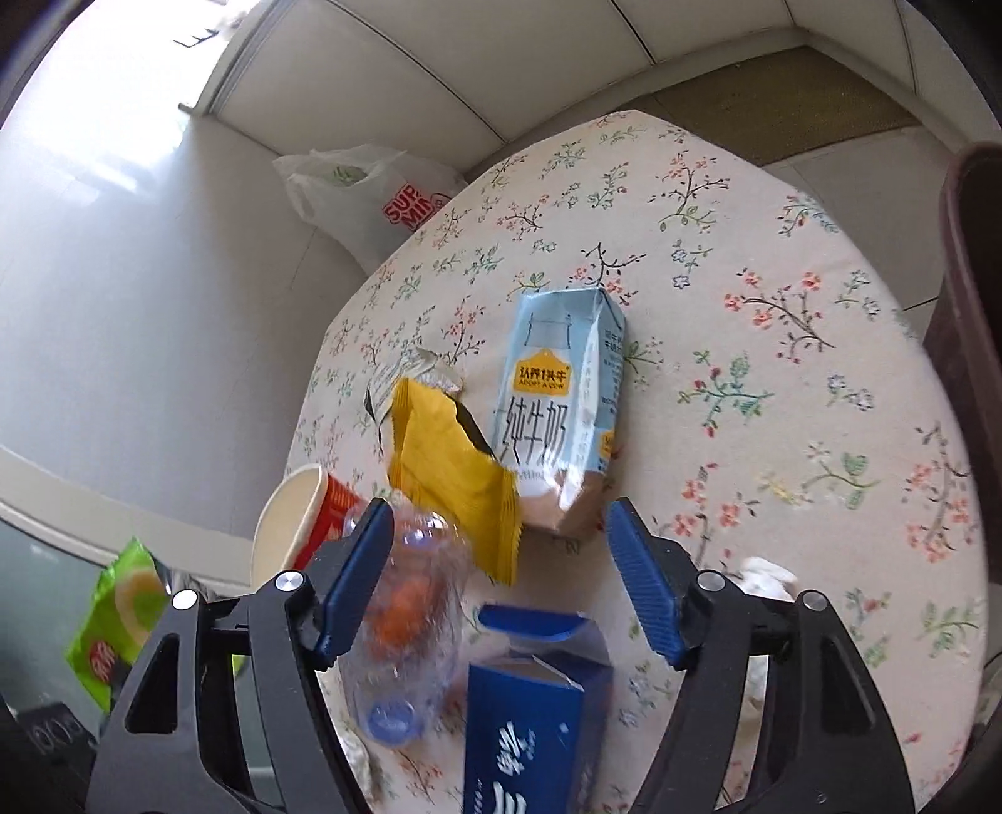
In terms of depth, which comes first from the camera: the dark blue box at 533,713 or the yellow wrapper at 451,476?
The dark blue box.

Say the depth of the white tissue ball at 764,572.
11.8 cm.

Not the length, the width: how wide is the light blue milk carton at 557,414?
6.0 cm.

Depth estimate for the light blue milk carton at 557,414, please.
18.0 cm.

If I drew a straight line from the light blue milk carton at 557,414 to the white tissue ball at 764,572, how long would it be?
11.8 cm.

